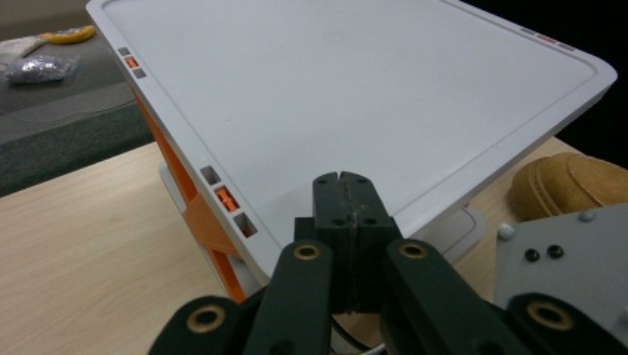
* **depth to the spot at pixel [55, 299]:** 9.9 in
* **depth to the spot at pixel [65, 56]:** 64.4 in
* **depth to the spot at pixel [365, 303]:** 3.1 in
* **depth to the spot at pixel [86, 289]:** 10.1 in
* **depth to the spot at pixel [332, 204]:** 3.4 in
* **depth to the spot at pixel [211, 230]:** 6.7 in
